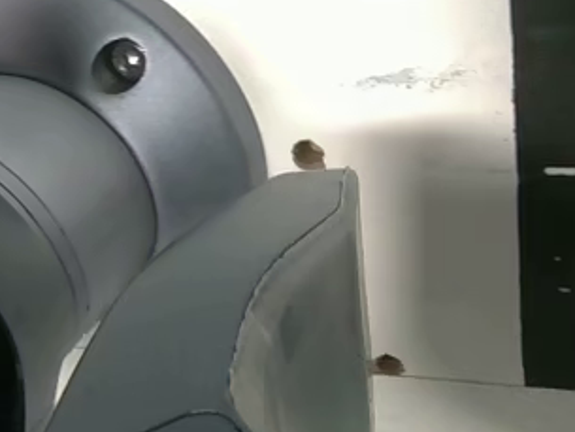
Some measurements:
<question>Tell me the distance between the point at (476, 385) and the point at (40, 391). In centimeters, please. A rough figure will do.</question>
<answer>12 cm</answer>
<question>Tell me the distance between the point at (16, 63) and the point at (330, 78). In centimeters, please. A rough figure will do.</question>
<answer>7 cm</answer>
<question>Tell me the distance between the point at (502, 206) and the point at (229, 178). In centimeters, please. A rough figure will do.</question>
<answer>7 cm</answer>
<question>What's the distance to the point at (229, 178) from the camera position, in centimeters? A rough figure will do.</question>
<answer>19 cm</answer>
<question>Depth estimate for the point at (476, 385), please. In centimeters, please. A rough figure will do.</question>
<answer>21 cm</answer>
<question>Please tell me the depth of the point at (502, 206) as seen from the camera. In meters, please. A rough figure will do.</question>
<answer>0.18 m</answer>
